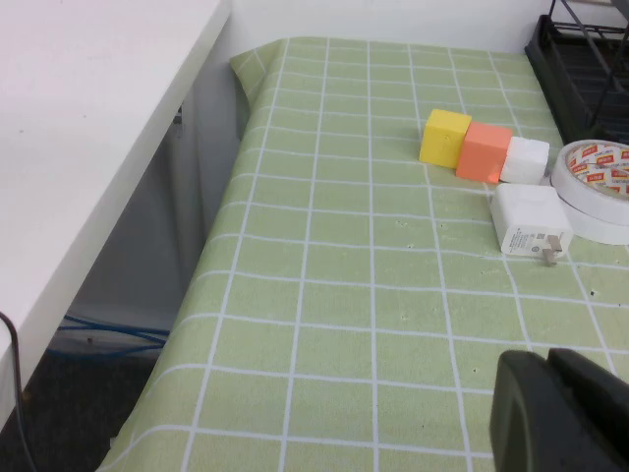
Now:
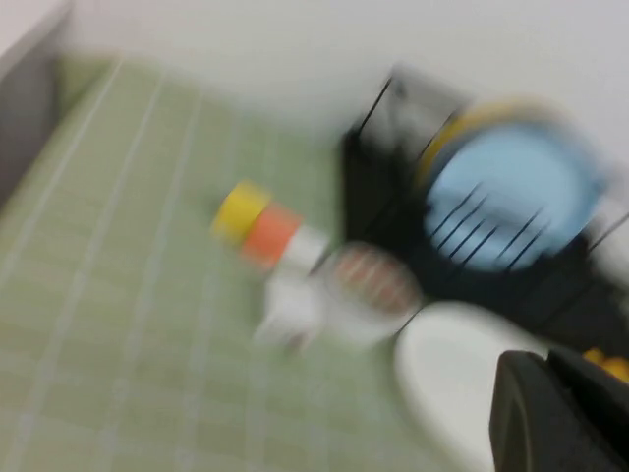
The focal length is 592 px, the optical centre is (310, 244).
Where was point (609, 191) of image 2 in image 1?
out of view
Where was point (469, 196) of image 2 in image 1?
out of view
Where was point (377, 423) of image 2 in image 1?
out of view
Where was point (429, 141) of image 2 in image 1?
out of view
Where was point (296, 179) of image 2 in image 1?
[492, 101]
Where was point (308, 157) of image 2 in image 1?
[497, 79]
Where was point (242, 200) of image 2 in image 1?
[445, 124]
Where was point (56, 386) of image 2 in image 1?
[323, 329]
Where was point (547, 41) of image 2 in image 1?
out of view
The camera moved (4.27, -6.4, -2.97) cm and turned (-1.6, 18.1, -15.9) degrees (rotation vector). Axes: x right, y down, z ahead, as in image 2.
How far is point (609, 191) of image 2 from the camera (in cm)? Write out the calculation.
Same point in image 1: out of view, so can't triangulate
Depth by eye ~ 85.6 cm
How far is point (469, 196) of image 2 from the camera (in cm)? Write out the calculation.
Same point in image 1: out of view, so can't triangulate
Depth by eye ~ 68.5 cm
